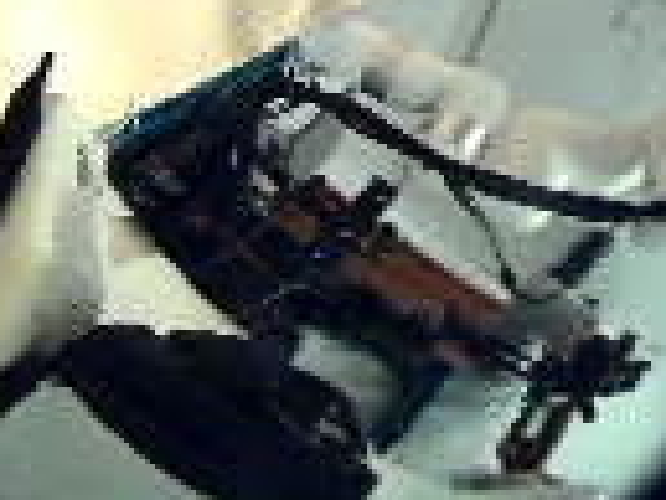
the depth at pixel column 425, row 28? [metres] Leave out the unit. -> 1.277
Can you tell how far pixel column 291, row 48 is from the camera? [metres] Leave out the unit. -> 0.559
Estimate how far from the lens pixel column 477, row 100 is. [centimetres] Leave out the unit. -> 51.4
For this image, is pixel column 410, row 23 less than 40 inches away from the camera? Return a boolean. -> false
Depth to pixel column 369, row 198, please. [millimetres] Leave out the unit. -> 463
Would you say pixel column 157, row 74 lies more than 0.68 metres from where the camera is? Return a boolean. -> false
